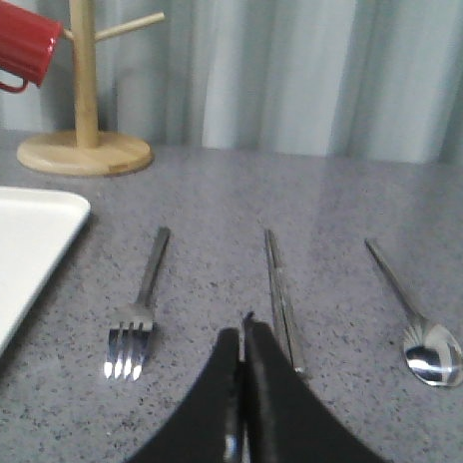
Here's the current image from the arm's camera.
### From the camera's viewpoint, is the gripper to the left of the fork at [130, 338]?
Nope.

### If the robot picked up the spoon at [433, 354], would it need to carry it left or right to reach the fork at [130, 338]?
Left.

